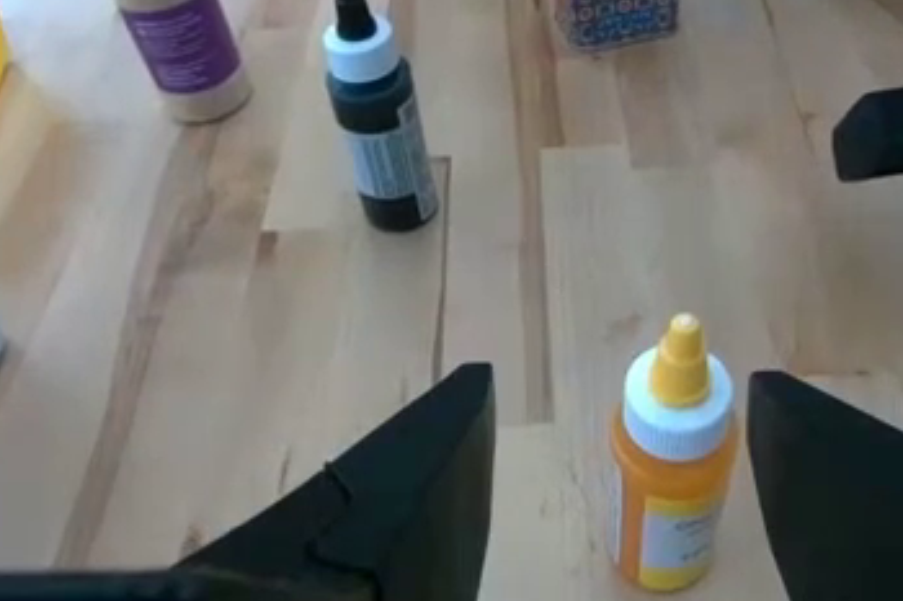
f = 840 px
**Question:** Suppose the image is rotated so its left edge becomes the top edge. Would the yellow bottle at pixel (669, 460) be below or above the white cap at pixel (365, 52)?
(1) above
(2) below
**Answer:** (2)

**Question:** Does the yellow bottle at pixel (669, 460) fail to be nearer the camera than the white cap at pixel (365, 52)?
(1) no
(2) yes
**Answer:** (1)

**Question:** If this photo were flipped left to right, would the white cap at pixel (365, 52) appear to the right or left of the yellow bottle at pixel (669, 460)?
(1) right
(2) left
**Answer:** (1)

